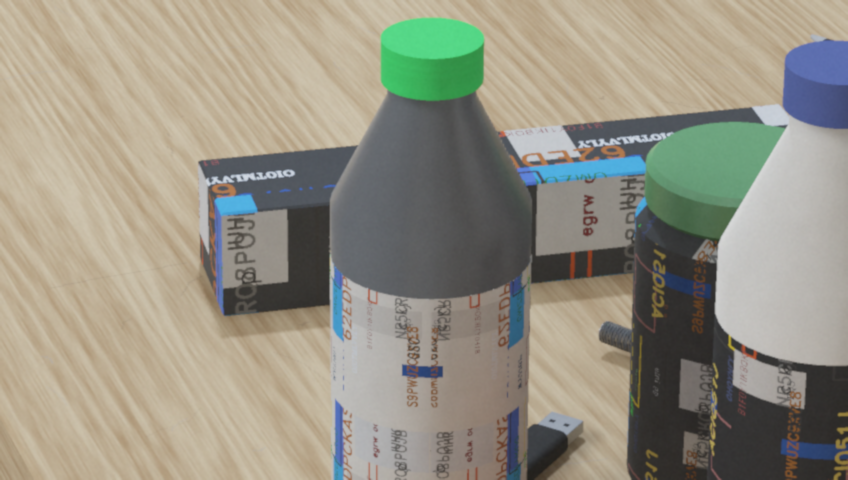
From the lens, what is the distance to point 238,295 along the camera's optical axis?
126.6 cm

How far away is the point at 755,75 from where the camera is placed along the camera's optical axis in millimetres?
1455

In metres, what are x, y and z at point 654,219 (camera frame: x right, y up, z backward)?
(0.070, 0.006, -1.118)

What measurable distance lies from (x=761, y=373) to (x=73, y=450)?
273 mm

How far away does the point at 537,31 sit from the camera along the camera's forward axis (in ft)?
4.899

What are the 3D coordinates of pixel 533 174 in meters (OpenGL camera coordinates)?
(0.038, 0.023, -1.280)

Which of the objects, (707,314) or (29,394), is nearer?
(707,314)

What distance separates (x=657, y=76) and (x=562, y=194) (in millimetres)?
187

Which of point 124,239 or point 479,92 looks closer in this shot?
point 124,239

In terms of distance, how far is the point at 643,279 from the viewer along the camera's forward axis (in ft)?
3.686

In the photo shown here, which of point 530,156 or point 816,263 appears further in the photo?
point 530,156

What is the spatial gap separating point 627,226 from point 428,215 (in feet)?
0.815

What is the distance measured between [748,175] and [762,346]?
11.2cm

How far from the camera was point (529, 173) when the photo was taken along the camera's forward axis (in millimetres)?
1281

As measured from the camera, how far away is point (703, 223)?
3.605ft

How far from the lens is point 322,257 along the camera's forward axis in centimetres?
126.8

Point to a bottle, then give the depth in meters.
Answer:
(430, 275), 1.057 meters

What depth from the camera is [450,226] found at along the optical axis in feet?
3.455
